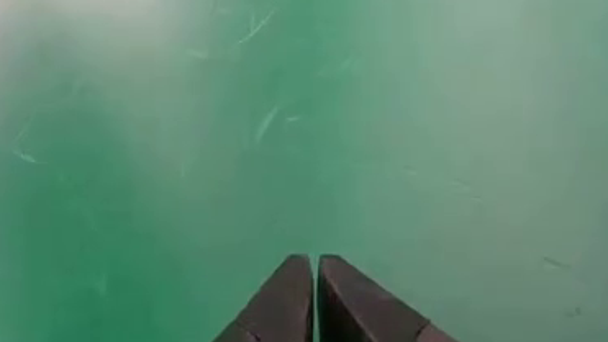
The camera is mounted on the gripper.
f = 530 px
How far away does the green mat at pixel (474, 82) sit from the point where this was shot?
13.3 cm, roughly.
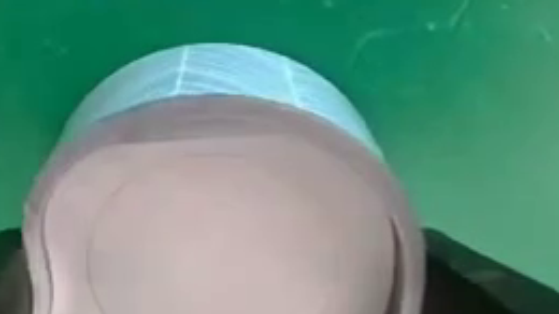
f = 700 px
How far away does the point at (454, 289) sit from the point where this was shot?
9.6 cm, roughly.
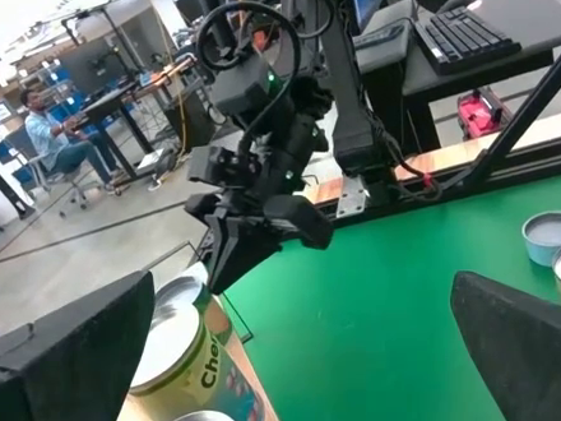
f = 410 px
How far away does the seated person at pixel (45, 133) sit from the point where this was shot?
409.6 cm, roughly.
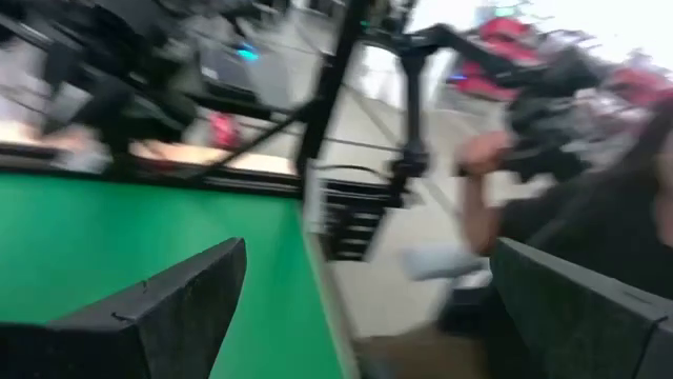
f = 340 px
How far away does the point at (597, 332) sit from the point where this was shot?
6.8 cm, roughly.
